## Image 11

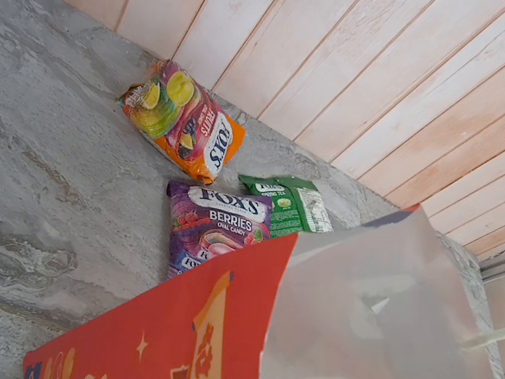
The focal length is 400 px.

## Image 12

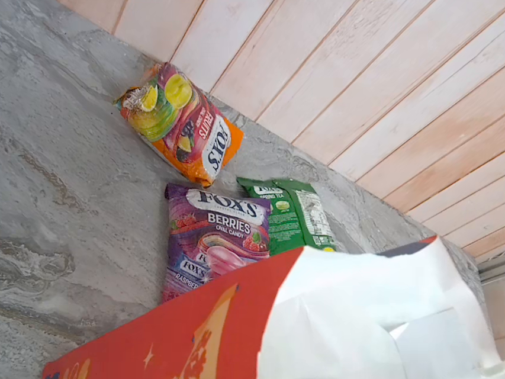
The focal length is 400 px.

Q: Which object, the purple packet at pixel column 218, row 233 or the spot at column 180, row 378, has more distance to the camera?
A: purple packet at pixel column 218, row 233
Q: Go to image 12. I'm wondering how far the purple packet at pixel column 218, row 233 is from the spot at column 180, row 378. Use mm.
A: 297
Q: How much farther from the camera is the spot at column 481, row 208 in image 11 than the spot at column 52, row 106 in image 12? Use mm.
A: 331
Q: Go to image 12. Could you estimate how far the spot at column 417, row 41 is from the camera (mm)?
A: 522
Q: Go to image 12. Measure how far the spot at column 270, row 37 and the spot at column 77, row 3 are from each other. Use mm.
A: 228
